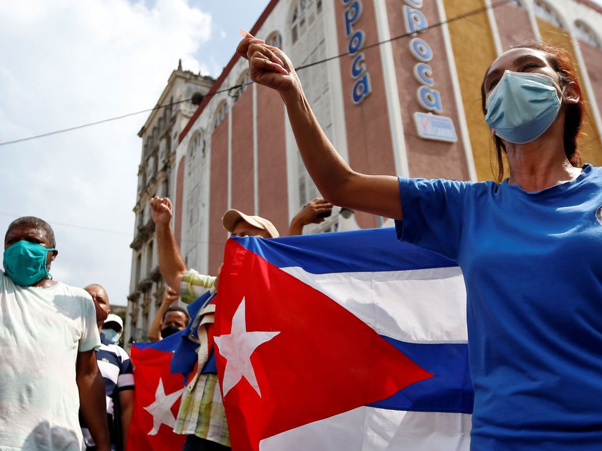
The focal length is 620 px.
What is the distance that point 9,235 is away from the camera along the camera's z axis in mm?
3231

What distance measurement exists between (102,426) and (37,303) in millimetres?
823

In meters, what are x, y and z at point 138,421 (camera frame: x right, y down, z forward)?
(-1.19, 1.44, 4.46)

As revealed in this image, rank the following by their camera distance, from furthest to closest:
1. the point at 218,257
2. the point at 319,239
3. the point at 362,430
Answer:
the point at 218,257 → the point at 319,239 → the point at 362,430

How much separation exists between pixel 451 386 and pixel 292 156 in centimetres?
1470

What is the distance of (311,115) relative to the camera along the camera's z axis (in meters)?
1.72

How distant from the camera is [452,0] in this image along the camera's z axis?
17099 millimetres

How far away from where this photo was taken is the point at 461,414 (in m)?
2.57

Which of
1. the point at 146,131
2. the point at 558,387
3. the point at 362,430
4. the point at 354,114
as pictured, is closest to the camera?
the point at 558,387

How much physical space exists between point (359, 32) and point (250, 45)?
1435cm

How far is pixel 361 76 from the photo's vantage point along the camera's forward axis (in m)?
15.0

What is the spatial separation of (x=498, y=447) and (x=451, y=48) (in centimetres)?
1590

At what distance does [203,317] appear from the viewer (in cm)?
337

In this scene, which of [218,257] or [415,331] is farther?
[218,257]

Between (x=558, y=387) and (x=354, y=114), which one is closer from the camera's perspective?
(x=558, y=387)

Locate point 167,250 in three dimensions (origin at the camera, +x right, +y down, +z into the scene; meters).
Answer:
(-0.78, 0.15, 3.59)

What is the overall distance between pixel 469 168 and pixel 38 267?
12.6 m

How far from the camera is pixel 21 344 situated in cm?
281

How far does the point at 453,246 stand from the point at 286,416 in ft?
4.70

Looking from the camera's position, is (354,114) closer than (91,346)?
No

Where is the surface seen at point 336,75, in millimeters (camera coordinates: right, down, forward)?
(893, -3817, 15803)

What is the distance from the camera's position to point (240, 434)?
9.05 feet

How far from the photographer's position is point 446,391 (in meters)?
2.62
